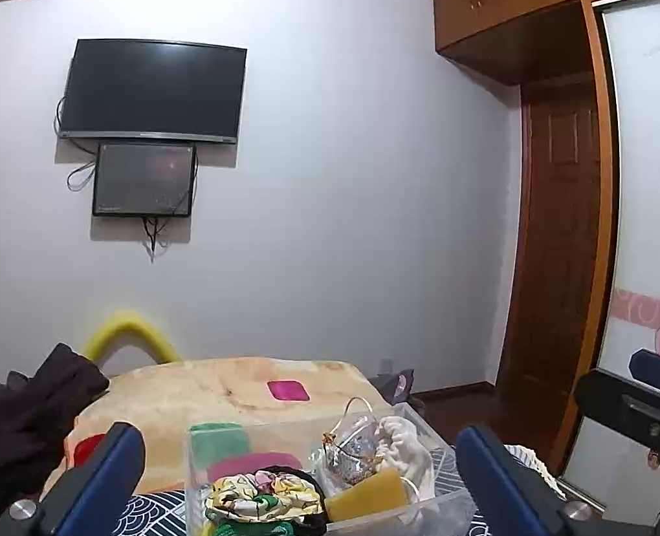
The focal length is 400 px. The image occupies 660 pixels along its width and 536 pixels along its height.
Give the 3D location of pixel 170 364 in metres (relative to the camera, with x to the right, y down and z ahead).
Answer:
(-0.400, 0.238, 0.921)

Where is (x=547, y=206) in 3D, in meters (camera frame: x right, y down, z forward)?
(1.278, -0.392, 2.087)

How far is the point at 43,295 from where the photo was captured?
1.305 meters

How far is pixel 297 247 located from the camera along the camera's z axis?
1.772 m

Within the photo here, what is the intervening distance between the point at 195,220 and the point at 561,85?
2173 millimetres

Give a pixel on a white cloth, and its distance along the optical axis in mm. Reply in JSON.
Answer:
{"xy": [405, 455], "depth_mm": 331}

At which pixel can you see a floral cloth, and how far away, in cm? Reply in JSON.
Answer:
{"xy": [263, 497], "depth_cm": 24.3}

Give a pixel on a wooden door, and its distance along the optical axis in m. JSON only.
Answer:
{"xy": [554, 287], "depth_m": 2.024}

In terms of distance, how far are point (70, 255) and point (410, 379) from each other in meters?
1.616

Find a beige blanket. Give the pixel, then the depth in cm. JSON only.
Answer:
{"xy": [224, 397], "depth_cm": 77.9}

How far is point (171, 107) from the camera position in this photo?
1399 millimetres

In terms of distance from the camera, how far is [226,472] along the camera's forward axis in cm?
38.3

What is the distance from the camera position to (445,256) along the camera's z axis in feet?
7.066

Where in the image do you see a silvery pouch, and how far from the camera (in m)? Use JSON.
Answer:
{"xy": [353, 449], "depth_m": 0.360}

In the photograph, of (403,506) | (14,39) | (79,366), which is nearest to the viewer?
(403,506)

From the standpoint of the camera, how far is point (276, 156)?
168.1 centimetres

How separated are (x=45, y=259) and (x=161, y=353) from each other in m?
0.637

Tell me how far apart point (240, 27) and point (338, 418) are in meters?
1.730

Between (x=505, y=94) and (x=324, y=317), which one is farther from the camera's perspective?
(x=505, y=94)

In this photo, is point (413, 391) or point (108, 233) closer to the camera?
point (108, 233)

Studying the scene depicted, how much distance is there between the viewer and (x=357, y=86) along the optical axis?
5.933 feet

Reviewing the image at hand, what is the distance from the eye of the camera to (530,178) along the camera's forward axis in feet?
7.214

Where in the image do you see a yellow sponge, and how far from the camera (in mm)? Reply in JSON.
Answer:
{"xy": [369, 494], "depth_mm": 287}
